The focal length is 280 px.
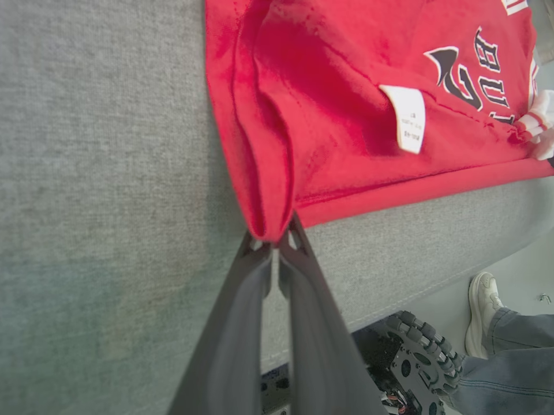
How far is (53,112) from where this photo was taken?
7.5cm

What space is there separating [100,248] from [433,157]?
7.28 inches

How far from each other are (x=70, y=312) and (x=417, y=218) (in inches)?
7.07

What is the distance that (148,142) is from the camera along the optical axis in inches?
3.52

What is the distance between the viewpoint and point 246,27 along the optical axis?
107 mm

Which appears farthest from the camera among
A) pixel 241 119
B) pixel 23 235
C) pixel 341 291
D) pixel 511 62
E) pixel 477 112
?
pixel 511 62

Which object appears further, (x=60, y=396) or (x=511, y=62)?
(x=511, y=62)

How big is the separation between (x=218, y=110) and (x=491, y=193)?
249 mm

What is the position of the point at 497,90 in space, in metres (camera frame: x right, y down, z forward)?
(0.195, -0.104, 0.245)

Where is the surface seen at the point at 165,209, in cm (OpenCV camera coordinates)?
(-3.8, 0.1, 9.4)

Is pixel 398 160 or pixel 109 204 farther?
pixel 398 160

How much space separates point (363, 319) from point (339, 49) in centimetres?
13.7

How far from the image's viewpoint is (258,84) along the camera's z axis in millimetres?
111

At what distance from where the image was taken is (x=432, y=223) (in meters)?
0.188

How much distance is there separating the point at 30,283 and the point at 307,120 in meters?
0.112

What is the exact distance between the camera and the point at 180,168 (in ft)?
0.313

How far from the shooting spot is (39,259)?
0.075m

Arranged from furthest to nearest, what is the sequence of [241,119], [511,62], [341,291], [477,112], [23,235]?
[511,62] > [477,112] > [341,291] > [241,119] > [23,235]

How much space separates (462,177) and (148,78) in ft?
0.682

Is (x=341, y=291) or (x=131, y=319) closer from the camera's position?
(x=131, y=319)

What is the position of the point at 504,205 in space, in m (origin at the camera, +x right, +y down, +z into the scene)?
(0.207, -0.002, 0.257)

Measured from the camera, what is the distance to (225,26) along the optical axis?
0.101 m

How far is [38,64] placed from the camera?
0.073m
